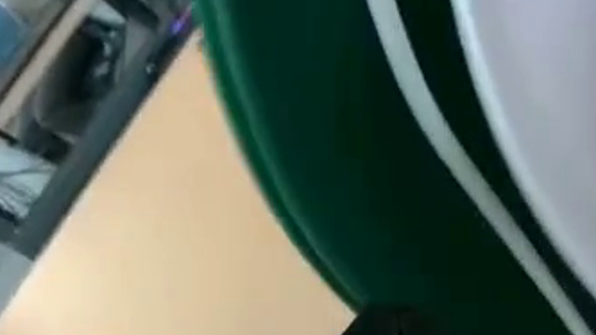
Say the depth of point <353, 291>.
0.140 metres
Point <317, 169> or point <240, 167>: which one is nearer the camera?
Point <317, 169>
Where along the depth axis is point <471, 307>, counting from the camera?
0.148 metres
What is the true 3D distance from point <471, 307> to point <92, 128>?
2.284 metres
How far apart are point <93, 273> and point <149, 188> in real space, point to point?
0.127 metres
